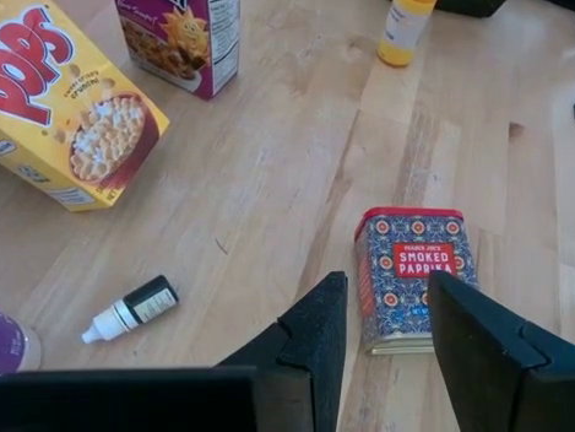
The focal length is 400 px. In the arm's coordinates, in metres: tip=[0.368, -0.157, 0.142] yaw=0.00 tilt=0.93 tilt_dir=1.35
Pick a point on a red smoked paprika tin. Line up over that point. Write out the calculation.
Red smoked paprika tin: pixel (416, 271)
Spot straight below the gripper: (297, 374)
Gap right in the picture ≈ 0.058 m
Gap up in the picture ≈ 0.051 m
Picture right, in the arm's axes = (cos(yaw), sin(yaw)) = (cos(0.00), sin(0.00)) = (1.000, 0.000)
Picture up, in the arm's axes = (-sin(yaw), cos(yaw)) = (0.000, 1.000)
Move = gap right * picture right + gap up * picture up = 0.058 * (1.000, 0.000) + 0.051 * (0.000, 1.000) = (0.058, 0.051) m
Goal = tip + move = (0.368, -0.157) + (0.058, 0.051) = (0.426, -0.106) m
Length of the move = sqrt(0.058^2 + 0.051^2) = 0.077 m
Already lined up (within 0.02 m)? 0.077 >= 0.02, so no
